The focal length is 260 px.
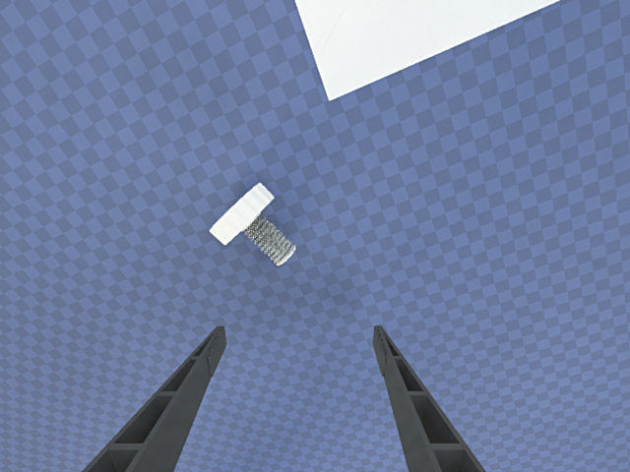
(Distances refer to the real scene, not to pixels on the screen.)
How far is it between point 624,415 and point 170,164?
15.71 inches

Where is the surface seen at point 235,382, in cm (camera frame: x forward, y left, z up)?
(21.1, 6.4, -11.8)

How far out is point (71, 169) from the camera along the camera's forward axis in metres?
0.158

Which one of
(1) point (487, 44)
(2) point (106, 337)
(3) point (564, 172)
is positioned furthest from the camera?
(2) point (106, 337)

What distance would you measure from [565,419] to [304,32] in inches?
13.70

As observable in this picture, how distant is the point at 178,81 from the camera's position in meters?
0.142

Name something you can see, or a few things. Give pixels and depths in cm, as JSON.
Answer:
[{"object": "bolt", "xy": [256, 226], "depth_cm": 14.3}]

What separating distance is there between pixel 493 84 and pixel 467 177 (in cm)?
5.0

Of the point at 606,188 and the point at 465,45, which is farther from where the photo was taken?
the point at 606,188

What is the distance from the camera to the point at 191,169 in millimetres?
157

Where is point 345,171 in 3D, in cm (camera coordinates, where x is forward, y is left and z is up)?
(15.7, -1.8, 3.9)

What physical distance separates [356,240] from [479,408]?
184 millimetres

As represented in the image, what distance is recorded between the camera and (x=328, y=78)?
0.141 metres

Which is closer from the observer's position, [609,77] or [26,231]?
[609,77]

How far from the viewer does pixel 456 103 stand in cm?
14.4

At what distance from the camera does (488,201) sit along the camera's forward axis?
0.161 m

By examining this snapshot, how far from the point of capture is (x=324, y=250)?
0.173 meters

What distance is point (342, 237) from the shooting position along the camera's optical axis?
0.559ft
